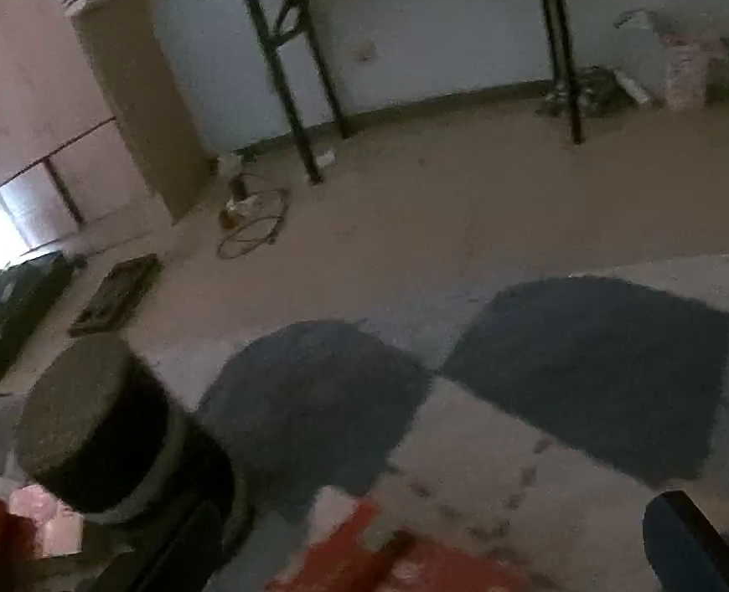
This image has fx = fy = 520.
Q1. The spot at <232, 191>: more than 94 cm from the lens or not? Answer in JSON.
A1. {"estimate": true}

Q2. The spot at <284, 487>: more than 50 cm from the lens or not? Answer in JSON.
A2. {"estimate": false}

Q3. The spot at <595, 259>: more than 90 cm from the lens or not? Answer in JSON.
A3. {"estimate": true}

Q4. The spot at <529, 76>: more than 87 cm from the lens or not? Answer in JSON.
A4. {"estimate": true}

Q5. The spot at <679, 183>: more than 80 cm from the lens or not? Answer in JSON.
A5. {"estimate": true}

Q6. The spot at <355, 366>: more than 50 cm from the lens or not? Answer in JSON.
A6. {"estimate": false}

